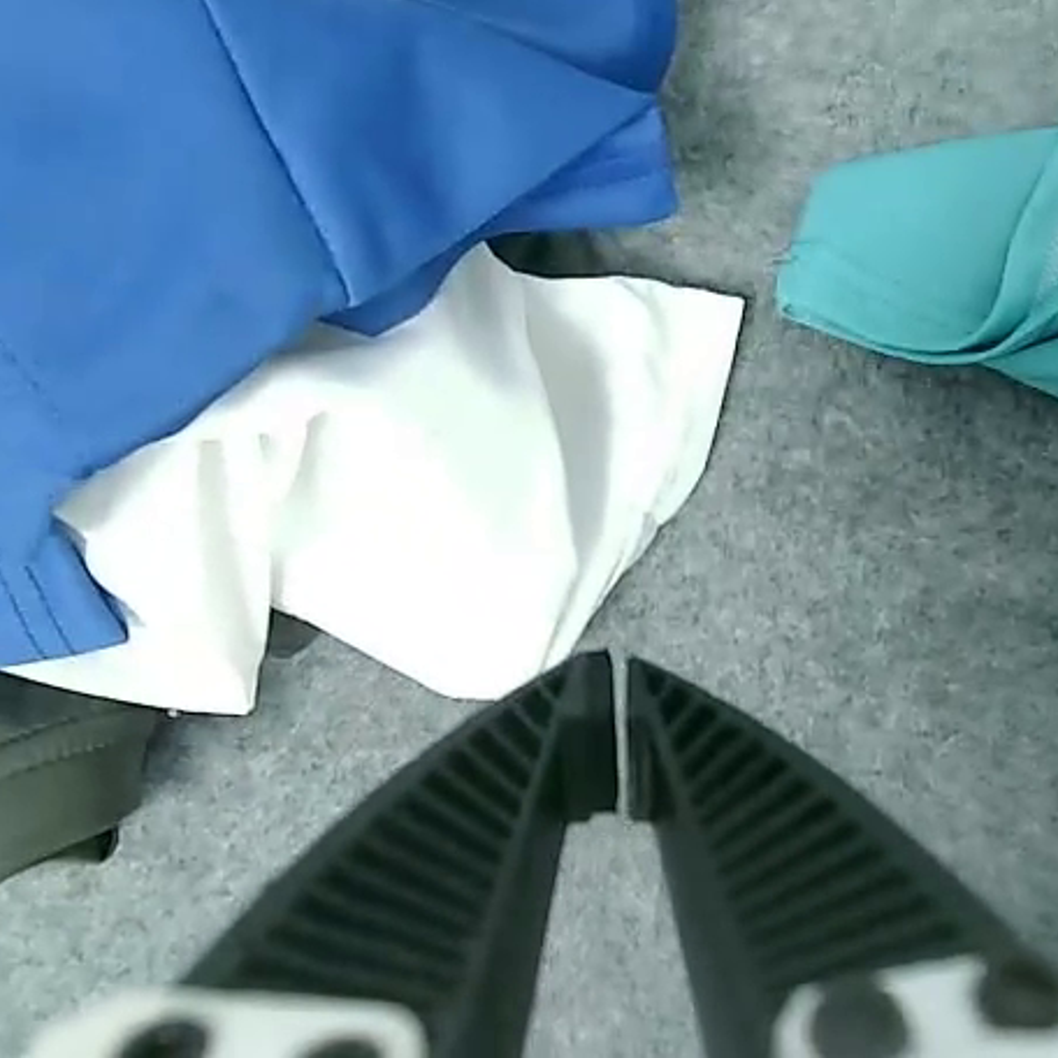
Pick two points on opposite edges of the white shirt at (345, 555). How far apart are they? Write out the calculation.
Real size ~ 17.5 cm
Edge pixels: (131, 699), (728, 299)
Size in pixels = sqrt((728 - 131)**2 + (699 - 299)**2) = 719 px
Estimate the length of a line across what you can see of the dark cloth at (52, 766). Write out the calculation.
Real size ~ 3.6 cm
Edge pixels: (52, 690), (52, 859)
Size in pixels = 859 - 690 = 169 px
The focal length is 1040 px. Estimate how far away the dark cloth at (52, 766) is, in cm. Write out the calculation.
Depth = focal length * real size / size in pixels = 1040 * 3.6 / 169 = 22.2 cm
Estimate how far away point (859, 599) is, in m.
0.288
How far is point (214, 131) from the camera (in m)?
0.169
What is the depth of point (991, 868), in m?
0.280
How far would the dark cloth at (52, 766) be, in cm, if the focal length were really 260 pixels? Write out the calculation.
Depth = focal length * real size / size in pixels = 260 * 3.6 / 169 = 5.5 cm
